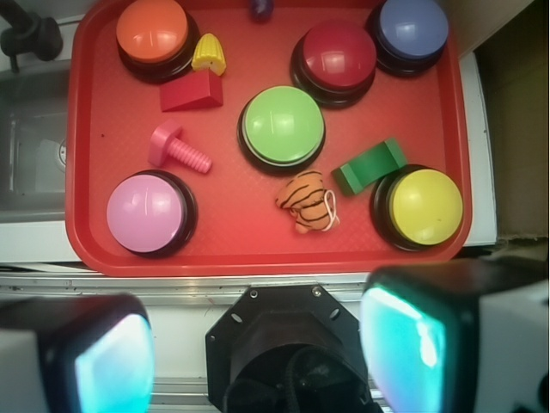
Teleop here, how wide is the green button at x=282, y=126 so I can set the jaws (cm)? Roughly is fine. Best guess: 8 centimetres.
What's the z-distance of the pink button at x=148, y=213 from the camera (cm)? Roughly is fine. Looks like 25 centimetres.
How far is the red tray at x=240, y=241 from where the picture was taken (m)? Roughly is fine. 0.28 metres from the camera.
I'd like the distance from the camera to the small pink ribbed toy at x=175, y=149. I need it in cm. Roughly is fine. Looks like 26 centimetres.
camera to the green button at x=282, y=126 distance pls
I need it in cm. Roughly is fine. The camera is 25 centimetres from the green button at x=282, y=126.
